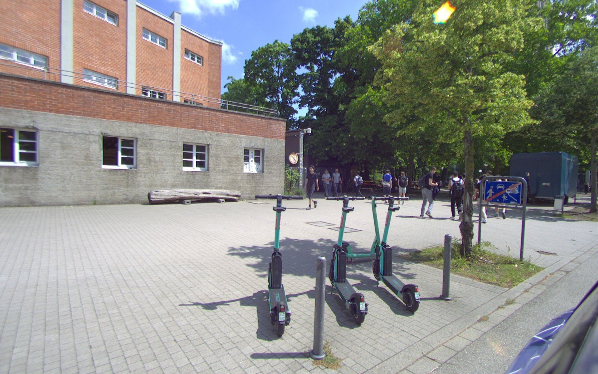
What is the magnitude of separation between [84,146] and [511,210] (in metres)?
18.4

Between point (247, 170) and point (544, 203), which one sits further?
point (544, 203)

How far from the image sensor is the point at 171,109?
1291cm

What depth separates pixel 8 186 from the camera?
9859 mm

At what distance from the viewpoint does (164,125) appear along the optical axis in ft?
41.8

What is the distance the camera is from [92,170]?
11245 mm

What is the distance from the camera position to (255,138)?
50.5 ft

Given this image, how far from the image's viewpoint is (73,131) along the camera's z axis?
35.7 feet

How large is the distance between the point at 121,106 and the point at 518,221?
612 inches

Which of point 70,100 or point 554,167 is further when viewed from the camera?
point 554,167

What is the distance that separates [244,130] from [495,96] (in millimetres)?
11216

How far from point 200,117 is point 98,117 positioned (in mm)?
3859

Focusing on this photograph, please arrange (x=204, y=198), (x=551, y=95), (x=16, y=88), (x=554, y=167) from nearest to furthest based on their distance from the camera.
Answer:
(x=16, y=88) < (x=204, y=198) < (x=551, y=95) < (x=554, y=167)

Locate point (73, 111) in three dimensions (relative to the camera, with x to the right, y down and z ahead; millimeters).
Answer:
(-7783, -2420, 10868)

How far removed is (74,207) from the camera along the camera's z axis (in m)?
10.3

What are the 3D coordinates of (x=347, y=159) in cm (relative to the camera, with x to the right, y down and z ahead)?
(424, -191, 2518)

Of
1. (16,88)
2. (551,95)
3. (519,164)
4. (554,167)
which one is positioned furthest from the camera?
(519,164)

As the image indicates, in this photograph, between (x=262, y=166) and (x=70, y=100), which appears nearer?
(x=70, y=100)

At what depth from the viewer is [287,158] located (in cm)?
1895

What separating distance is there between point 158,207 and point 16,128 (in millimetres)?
5006

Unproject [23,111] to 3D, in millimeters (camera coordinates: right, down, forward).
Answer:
(-8803, -2234, 10022)

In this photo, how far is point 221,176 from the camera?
47.1 feet

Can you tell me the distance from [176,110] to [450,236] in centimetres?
1119
